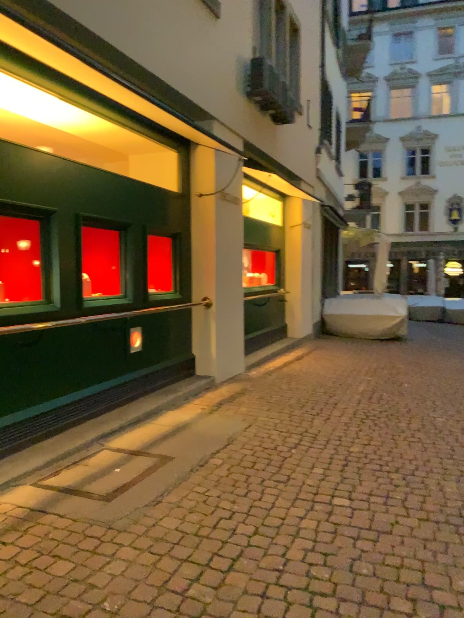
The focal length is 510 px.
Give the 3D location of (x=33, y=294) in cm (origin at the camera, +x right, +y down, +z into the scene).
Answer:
(-156, -6, 405)

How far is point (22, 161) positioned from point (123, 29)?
1.56 m

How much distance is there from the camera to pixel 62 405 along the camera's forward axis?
4078mm

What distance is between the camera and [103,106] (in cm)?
434

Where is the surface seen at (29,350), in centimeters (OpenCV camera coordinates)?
(-147, 35, 373)

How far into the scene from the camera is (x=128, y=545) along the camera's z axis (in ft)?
8.11

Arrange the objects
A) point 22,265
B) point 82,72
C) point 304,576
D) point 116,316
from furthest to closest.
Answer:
point 116,316
point 22,265
point 82,72
point 304,576

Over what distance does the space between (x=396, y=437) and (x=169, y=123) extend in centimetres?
323

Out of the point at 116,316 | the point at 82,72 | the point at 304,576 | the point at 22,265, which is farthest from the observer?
the point at 116,316

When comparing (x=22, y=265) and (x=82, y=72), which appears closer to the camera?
(x=82, y=72)

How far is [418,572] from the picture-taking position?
2328 millimetres

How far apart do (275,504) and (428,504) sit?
0.89m

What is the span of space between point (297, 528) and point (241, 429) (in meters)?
1.64

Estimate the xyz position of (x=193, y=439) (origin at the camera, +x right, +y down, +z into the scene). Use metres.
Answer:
(-0.29, 1.07, 4.01)

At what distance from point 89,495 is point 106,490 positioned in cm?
11

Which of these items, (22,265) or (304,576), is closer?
(304,576)

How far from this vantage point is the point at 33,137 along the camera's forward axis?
374 centimetres

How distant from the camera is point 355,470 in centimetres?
350

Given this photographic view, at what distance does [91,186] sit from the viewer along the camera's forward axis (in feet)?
14.4

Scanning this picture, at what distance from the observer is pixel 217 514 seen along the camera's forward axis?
283 centimetres

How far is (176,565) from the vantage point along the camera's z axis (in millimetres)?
2342

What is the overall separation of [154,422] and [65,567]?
6.99 feet
